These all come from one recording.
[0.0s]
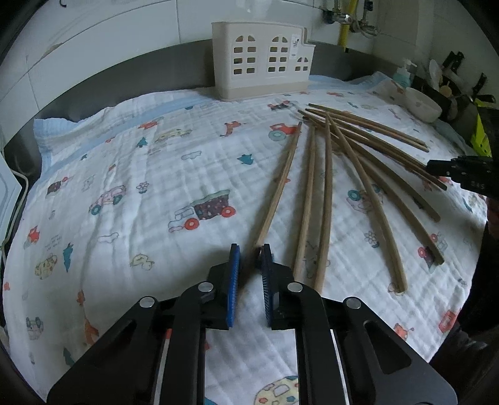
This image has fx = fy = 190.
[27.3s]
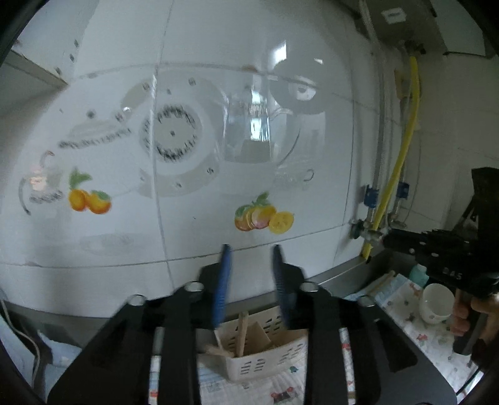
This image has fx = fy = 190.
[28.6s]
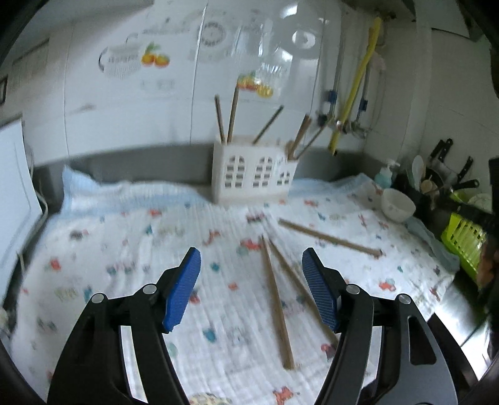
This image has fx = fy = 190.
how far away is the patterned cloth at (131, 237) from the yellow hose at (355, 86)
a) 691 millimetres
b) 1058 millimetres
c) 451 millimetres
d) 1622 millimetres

a) 691 millimetres

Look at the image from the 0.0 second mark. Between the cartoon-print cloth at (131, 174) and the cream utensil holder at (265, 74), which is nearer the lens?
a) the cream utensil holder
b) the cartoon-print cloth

b) the cartoon-print cloth

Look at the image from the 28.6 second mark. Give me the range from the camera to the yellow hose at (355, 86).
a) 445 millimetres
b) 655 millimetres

a) 445 millimetres

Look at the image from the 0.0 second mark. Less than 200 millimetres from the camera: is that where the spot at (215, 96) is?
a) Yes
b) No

b) No

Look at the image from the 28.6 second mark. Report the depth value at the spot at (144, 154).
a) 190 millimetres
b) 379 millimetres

b) 379 millimetres

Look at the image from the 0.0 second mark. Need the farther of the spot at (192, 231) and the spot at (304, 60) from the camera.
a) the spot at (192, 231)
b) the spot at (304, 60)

b) the spot at (304, 60)

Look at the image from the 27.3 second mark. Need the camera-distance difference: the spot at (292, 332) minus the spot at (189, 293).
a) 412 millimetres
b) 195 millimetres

b) 195 millimetres

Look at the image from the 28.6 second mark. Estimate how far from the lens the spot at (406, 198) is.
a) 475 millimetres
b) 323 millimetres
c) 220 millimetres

a) 475 millimetres

